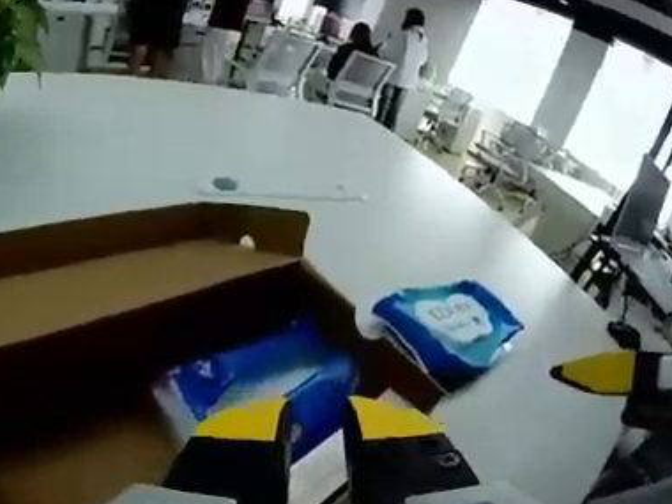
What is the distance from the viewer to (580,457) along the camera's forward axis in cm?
32.1

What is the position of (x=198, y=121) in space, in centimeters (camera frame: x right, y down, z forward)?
(-28.1, -26.8, 70.1)

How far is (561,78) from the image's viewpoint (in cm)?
400.0

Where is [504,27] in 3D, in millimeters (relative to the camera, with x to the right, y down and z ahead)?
(2570, -3307, 4448)

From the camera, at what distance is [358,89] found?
2977mm

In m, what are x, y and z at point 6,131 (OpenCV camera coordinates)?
(-0.551, -0.195, 0.418)

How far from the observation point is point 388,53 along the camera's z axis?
3.489 meters

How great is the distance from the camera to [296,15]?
4.067 metres

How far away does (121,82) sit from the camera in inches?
30.14

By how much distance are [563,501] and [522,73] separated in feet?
18.077

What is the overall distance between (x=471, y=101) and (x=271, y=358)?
4.982m

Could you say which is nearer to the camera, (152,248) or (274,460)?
(274,460)

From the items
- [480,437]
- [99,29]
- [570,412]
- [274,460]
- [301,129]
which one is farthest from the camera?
[99,29]

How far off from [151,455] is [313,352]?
0.460 feet

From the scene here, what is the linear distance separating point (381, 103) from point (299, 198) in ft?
11.582

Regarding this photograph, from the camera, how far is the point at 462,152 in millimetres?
4501

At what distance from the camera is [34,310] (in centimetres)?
18.2

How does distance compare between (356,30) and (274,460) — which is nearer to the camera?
(274,460)

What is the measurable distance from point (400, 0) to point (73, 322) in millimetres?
7419

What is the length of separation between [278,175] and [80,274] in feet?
1.331

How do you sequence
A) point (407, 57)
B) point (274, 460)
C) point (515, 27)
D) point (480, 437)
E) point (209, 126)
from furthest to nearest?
1. point (515, 27)
2. point (407, 57)
3. point (209, 126)
4. point (480, 437)
5. point (274, 460)

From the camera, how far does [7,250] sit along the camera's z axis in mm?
234

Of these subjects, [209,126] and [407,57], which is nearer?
[209,126]
